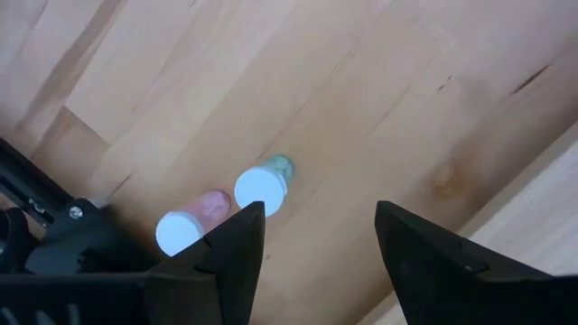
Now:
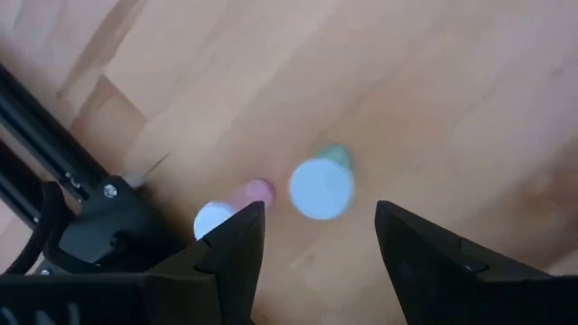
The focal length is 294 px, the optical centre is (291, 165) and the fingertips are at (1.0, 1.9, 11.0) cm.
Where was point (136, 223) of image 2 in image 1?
[103, 240]
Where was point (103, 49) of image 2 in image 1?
[63, 82]
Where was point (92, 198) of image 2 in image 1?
[57, 220]
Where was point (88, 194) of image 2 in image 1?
[53, 217]
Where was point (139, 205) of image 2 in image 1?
[105, 224]
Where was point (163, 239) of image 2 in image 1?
[130, 253]
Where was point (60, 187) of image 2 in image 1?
[24, 214]
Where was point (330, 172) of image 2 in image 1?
[266, 177]
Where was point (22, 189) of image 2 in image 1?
out of view
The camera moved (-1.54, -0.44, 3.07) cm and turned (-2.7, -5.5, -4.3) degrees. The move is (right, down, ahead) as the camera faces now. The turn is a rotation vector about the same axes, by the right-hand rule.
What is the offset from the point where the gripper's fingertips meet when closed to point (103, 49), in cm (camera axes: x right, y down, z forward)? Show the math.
Same point in image 1: (63, 82)
Lens distortion: small
Corrected for the turn = (63, 82) rotated by (2.7, 5.5, 4.3) degrees = (109, 58)
Parallax in y = 58 − 49 = 9 px, too small to triangulate
Estimated depth ≈ 20.6 cm
Right of the camera ≈ -13.4 cm
Down from the camera ≈ -8.3 cm
Offset = (right, down, depth) − fingertips = (-13.4, -8.3, 20.6) − (1.0, 1.9, 11.0) = (-14.4, -10.2, 9.6) cm
Would closing now pinch that exact spot? no
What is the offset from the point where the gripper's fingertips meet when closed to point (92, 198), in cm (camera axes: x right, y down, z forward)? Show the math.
Same point in image 1: (57, 220)
Lens distortion: small, but there's too little parallax to triangulate reliably
Estimated depth ≈ 20.5 cm
Right of the camera ≈ -14.1 cm
Down from the camera ≈ 2.3 cm
Offset = (right, down, depth) − fingertips = (-14.1, 2.3, 20.5) − (1.0, 1.9, 11.0) = (-15.1, 0.4, 9.5) cm
Would closing now pinch that exact spot? no
